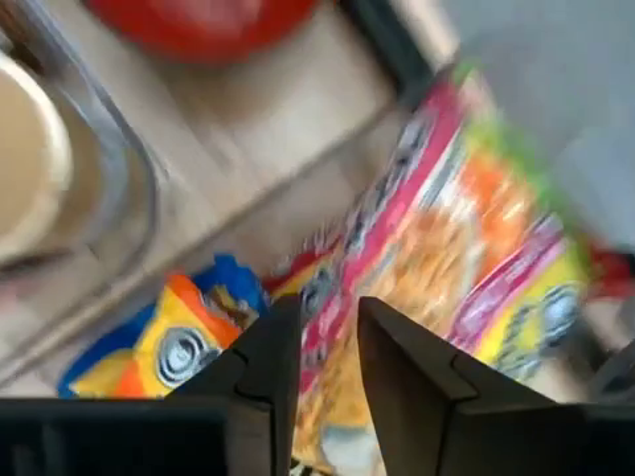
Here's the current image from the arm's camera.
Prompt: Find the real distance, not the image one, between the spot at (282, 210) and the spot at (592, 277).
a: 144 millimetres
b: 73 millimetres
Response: a

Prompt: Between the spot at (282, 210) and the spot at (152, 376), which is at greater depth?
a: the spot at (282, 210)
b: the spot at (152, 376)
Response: a

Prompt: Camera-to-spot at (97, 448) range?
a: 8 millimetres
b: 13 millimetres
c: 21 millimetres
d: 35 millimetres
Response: d

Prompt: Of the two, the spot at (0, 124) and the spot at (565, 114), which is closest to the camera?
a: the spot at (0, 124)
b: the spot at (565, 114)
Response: a

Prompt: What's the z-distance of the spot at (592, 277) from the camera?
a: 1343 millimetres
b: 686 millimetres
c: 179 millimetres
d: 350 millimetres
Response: c

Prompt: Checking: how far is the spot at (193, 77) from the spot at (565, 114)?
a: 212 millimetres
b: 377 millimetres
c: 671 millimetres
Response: a

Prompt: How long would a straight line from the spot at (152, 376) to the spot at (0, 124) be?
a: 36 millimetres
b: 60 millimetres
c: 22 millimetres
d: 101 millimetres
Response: d

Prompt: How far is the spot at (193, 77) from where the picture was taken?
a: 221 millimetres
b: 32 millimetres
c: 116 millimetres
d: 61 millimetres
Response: a

